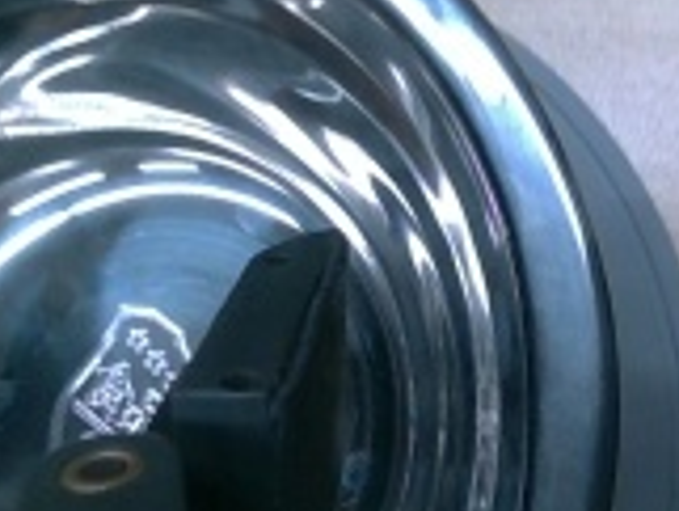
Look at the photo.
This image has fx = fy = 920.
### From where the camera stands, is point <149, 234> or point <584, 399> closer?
It looks like point <584, 399> is nearer.

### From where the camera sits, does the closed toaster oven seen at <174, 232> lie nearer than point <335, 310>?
I can't spot any closed toaster oven.

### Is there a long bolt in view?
No.

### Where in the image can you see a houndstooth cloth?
No houndstooth cloth in view, so I can't say.

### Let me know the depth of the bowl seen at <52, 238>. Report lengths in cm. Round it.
Somewhere near 14 cm.

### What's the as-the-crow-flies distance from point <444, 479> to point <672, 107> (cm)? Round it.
The distance is about 7 cm.

